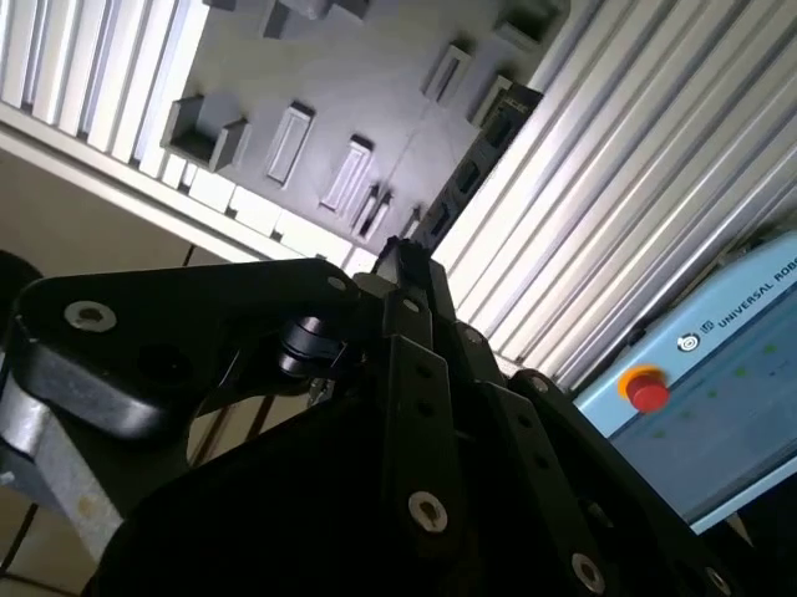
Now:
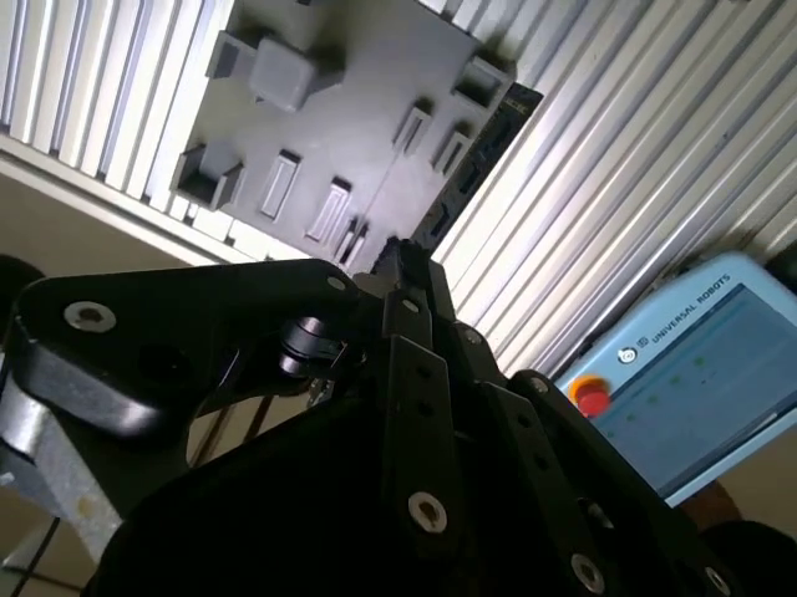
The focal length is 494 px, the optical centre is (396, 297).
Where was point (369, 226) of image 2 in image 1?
[393, 194]
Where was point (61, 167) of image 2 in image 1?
[36, 124]
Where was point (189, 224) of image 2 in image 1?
[185, 192]
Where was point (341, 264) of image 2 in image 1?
[361, 237]
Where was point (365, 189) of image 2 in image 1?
[389, 149]
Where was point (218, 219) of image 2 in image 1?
[218, 187]
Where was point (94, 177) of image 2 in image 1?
[74, 136]
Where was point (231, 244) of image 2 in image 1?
[232, 216]
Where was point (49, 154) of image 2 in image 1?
[21, 109]
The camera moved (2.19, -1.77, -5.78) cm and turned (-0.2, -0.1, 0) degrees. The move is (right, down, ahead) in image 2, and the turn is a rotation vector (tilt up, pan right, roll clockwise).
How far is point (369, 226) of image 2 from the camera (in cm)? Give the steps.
Match in image 1: (393, 194)
Lens distortion: small
Corrected for the turn = (393, 194) rotated by (0.2, 0.1, 0) degrees = (394, 192)
Shift in y = 192 - 226 = -34 px
Pixels from centre = 192 - 297 = -105 px
Depth = (focal length * move down - pixels from centre * move ahead) / shift = (494 * (-1.77) - (-105) * (-5.78)) / (-34) = (-874.38 - 606.9) / (-34) = -1481.28 / (-34) = 43.6 cm
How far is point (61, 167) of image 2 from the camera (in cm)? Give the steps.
Match in image 1: (36, 124)
Lens distortion: small
Corrected for the turn = (36, 124) rotated by (0.2, 0.1, 0) degrees = (37, 122)
Shift in y = 122 - 167 = -45 px
Pixels from centre = 122 - 297 = -175 px
Depth = (focal length * move down - pixels from centre * move ahead) / shift = (494 * (-1.77) - (-175) * (-5.78)) / (-45) = (-874.38 - 1011.5) / (-45) = -1885.88 / (-45) = 41.9 cm
